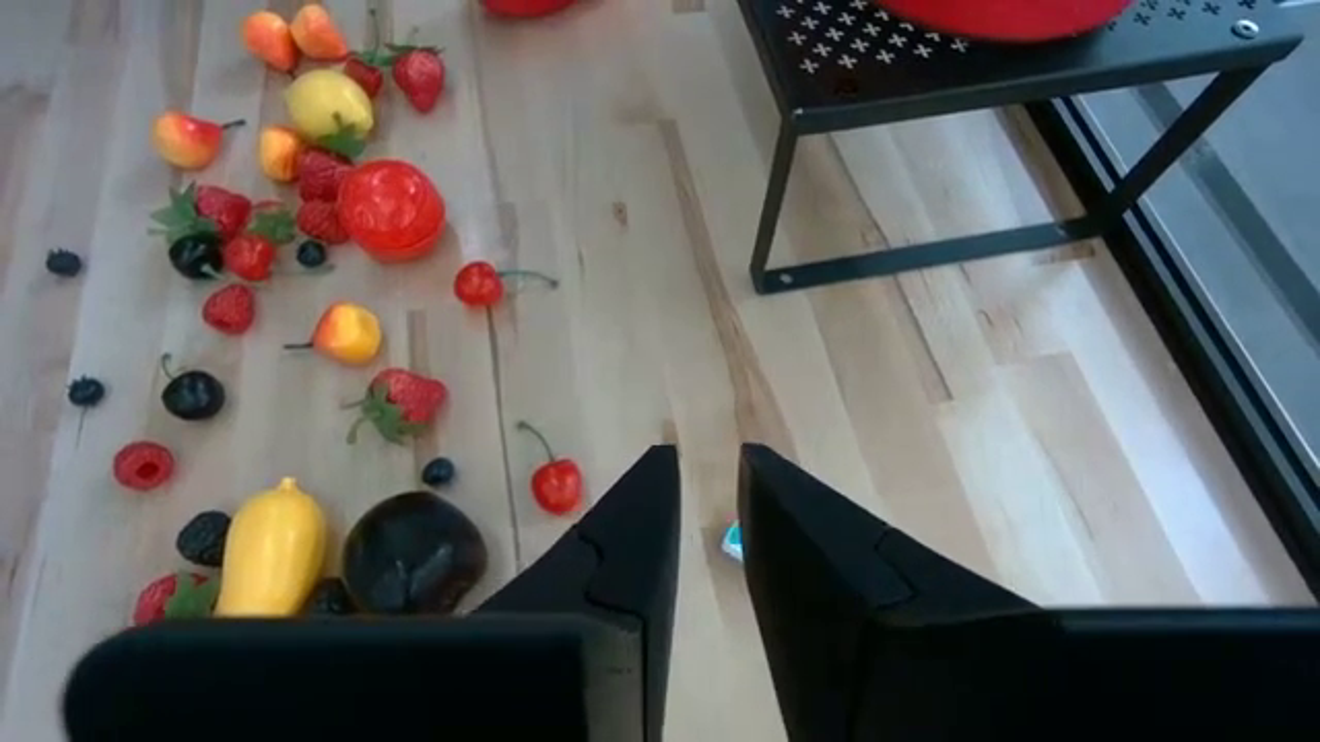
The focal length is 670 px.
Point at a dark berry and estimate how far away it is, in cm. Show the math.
Location: (199, 543)
Edge pixels: (196, 564), (207, 511)
Size in pixels = √((207 - 196)² + (564 - 511)²) = 54 px
Physical size ≈ 2.3 cm
Depth = focal length × physical size / size in pixels = 670 × 2.3 / 54 = 28.5 cm
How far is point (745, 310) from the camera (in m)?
0.368
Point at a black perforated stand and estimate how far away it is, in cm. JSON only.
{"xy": [863, 71], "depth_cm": 25.9}
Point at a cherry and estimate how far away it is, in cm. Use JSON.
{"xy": [557, 477], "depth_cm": 30.9}
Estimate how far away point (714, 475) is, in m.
0.328
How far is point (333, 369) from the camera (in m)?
0.350
